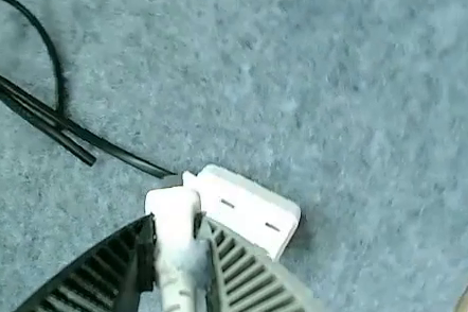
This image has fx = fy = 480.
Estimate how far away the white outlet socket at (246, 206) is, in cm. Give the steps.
True span ≈ 4.9 cm
Edge pixels: (197, 174), (292, 236)
Span in the image = sqrt((292 - 197)^2 + (236 - 174)^2) = 113 px
Distance from the camera = focal length * true span / span in the image = 480 * 4.9 / 113 = 20.8 cm
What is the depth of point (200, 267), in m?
0.120
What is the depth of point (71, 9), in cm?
22.7
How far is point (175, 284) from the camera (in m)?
0.117
